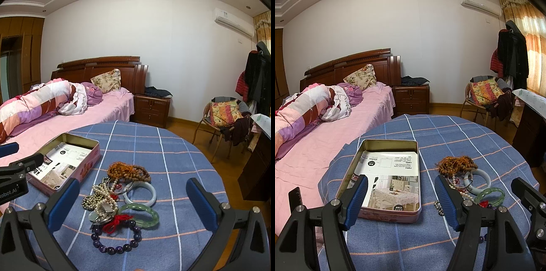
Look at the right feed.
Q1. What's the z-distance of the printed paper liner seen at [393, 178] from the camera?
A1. 28.1 cm.

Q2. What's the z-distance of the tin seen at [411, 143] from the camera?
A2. 34.0 cm.

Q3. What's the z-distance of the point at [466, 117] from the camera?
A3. 189.9 cm.

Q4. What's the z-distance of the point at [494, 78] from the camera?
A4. 131.4 cm.

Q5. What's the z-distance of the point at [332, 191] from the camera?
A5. 23.7 cm.

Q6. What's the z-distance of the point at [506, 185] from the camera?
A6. 24.2 cm.

